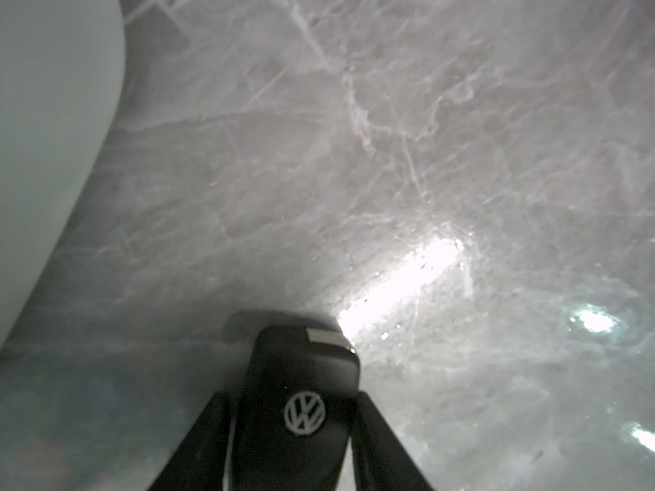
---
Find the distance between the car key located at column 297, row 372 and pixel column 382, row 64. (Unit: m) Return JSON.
{"value_m": 0.086}
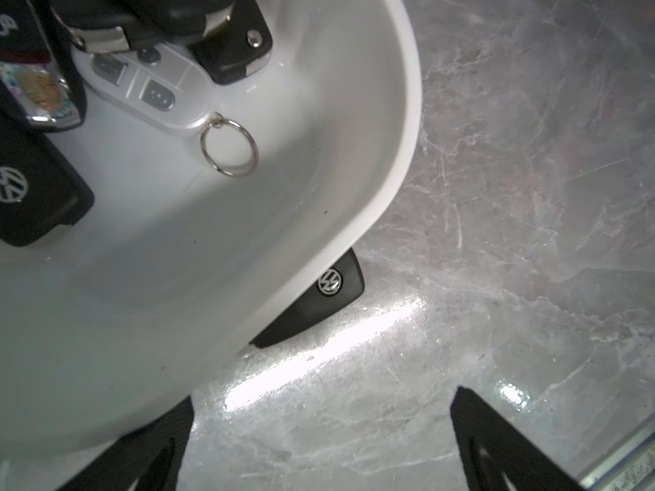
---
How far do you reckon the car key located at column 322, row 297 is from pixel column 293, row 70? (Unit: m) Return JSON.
{"value_m": 0.105}
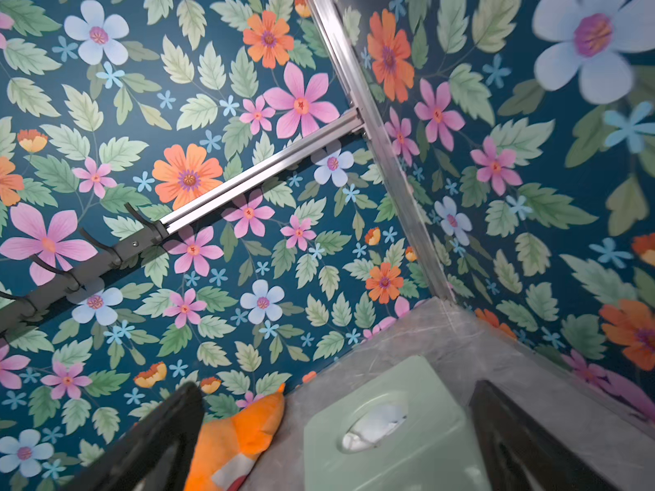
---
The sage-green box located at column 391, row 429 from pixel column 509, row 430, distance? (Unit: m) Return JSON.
{"value_m": 0.247}
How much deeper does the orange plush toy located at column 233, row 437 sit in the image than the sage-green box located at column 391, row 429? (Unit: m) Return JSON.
{"value_m": 0.147}
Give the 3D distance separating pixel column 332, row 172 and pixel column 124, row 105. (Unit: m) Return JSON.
{"value_m": 0.364}
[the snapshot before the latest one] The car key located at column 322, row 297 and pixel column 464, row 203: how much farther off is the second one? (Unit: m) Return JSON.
{"value_m": 0.039}
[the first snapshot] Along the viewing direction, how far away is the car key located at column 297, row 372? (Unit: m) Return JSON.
{"value_m": 0.078}
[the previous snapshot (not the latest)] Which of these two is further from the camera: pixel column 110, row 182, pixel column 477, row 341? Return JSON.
{"value": "pixel column 477, row 341"}
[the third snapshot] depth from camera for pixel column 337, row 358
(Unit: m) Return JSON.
{"value_m": 0.600}
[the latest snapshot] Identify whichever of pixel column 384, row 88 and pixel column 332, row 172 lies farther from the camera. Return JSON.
{"value": "pixel column 332, row 172"}
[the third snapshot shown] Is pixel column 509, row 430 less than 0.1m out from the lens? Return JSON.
{"value": true}
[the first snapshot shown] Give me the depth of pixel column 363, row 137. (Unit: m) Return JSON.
{"value_m": 0.089}
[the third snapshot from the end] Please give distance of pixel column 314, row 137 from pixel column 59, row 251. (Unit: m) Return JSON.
{"value_m": 0.080}
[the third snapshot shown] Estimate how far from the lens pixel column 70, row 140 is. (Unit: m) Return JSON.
{"value_m": 0.438}
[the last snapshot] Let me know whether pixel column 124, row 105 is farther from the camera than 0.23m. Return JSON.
{"value": true}
